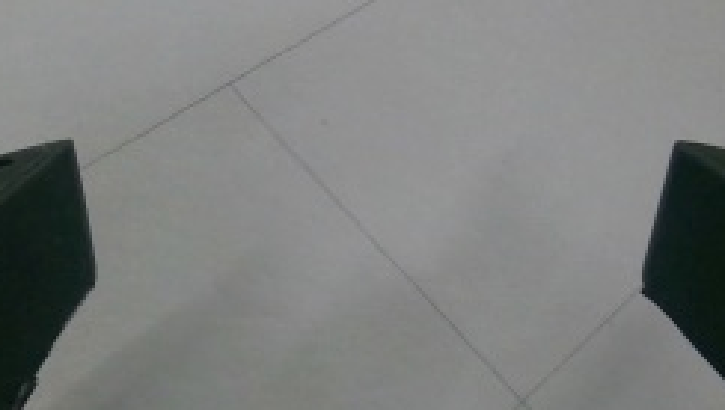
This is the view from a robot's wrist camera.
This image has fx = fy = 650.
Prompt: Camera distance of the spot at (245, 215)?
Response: 5.2 inches.

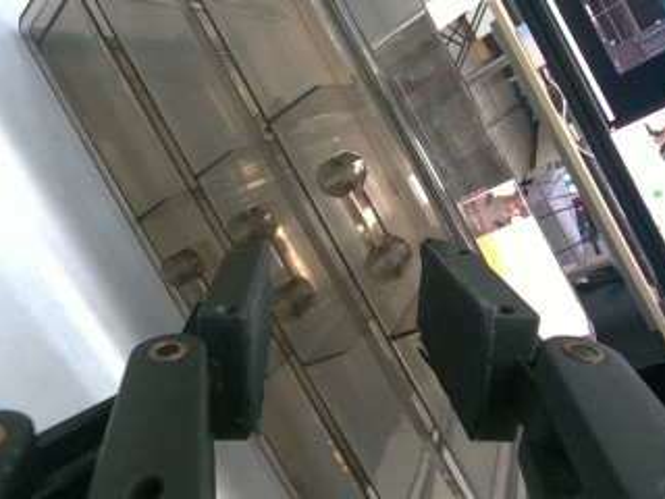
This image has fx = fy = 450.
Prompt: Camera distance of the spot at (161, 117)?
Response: 5.6 inches.

